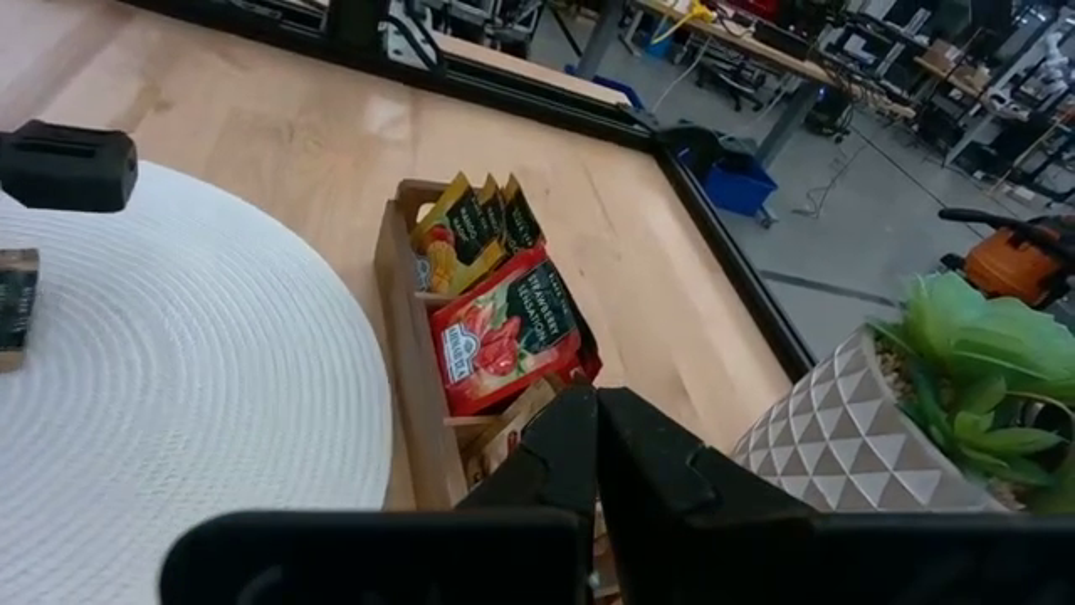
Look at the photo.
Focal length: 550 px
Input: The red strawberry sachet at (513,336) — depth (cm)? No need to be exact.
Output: 25 cm
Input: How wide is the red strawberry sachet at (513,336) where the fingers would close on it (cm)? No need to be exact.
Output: 7 cm
